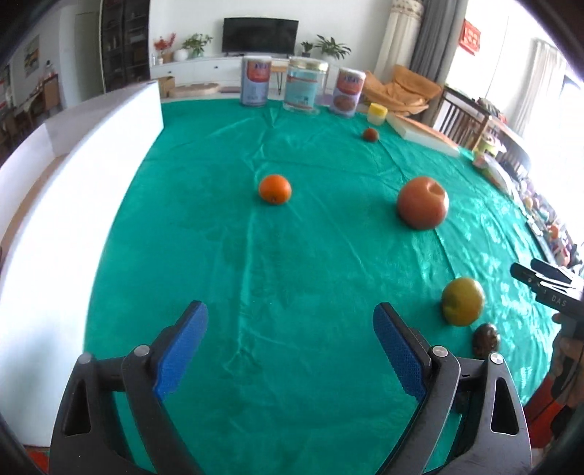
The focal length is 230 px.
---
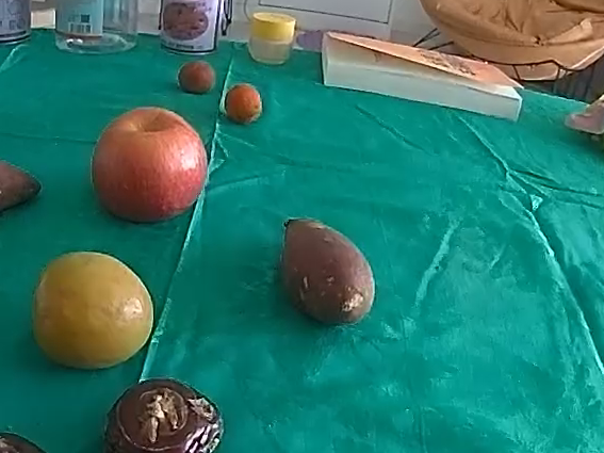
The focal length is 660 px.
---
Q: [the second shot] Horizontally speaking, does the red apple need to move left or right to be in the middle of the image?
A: Right
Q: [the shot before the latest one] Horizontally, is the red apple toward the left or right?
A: Right
